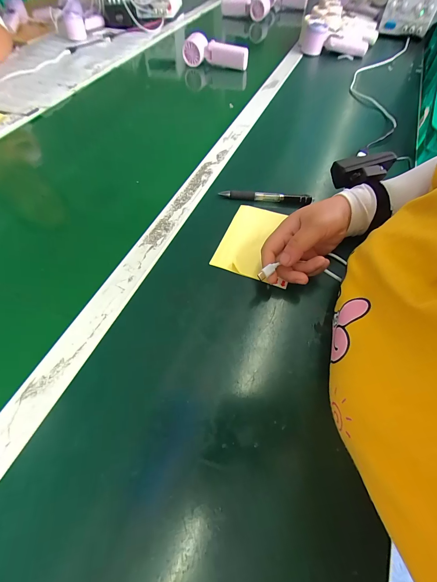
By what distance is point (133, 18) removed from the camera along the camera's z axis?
97.0cm

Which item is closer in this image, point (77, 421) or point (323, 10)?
point (77, 421)

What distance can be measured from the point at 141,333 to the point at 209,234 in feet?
0.525

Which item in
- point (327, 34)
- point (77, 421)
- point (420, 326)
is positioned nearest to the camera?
point (420, 326)

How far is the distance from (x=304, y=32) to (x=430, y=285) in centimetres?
82.0

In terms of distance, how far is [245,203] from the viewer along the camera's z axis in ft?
1.278

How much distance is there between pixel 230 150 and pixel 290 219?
0.804 feet

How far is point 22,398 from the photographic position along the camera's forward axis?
9.77 inches

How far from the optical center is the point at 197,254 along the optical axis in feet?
1.104

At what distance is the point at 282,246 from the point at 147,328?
181 mm

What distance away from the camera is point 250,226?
1.201 feet

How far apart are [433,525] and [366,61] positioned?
0.943 metres

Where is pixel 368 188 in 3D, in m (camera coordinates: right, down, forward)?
(0.180, -0.123, 0.314)

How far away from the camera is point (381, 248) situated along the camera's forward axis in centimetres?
23.4

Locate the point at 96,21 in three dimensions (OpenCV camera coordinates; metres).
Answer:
(-0.413, -0.917, 0.889)

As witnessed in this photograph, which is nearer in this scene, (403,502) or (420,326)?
(403,502)

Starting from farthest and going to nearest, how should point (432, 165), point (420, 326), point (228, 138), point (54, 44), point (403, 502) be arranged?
point (54, 44) > point (228, 138) > point (432, 165) > point (420, 326) > point (403, 502)

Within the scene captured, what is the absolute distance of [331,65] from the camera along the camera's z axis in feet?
2.295

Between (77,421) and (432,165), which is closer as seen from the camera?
(77,421)

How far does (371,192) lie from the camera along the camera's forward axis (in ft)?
1.019

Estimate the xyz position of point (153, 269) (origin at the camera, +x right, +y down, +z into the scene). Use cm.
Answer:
(-8.1, -2.7, 32.6)

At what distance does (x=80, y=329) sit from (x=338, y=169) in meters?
0.360

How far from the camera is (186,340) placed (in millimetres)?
304
